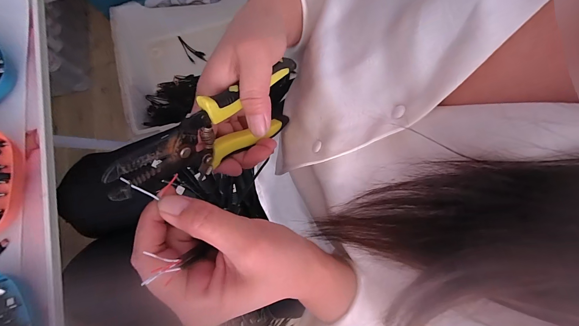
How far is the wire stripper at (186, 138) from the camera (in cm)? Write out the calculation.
Endpoints: (102, 181), (296, 67)
Physical size ≈ 16.6 cm
Size in the image = √((296 - 102)² + (181 - 67)²) = 225 px
Focal length ≈ 280 px
Depth = focal length · physical size / size in the image = 280 · 16.6 / 225 = 20.7 cm
